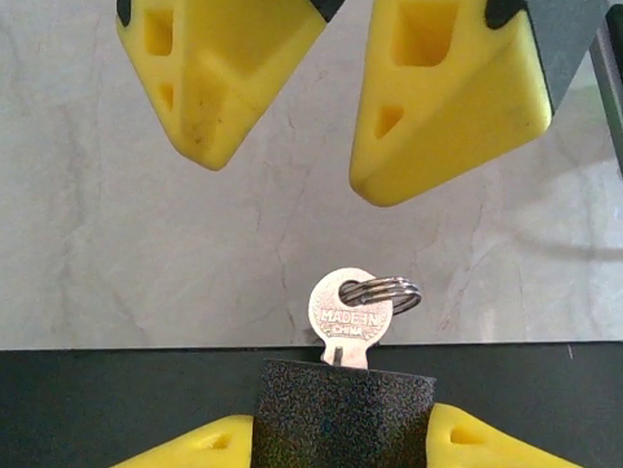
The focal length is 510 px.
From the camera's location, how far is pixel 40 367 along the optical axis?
0.334 feet

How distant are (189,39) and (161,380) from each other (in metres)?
0.073

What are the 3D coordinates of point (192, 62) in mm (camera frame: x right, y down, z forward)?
(-26, -38, 115)

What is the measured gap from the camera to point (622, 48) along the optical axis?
41.5 centimetres

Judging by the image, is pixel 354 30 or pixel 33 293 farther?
pixel 354 30

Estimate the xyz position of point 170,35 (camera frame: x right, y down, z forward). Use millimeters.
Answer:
(-33, -47, 122)

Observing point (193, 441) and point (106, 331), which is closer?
point (193, 441)

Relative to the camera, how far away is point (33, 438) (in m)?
0.096

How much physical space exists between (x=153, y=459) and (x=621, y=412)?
0.328 ft

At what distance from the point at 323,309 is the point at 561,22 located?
0.212 feet

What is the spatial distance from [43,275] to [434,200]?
242 mm

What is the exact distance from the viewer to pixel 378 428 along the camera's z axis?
0.083 m

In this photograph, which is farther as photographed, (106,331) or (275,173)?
(275,173)

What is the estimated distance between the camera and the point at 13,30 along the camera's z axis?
1.204 ft

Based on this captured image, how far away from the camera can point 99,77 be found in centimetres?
35.6

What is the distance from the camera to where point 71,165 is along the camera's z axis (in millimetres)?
323

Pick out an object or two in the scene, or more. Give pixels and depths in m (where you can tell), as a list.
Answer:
- ring (399, 289)
- key (351, 319): 0.099 m
- padlock (341, 456): 0.082 m

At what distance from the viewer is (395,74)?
8.5 centimetres
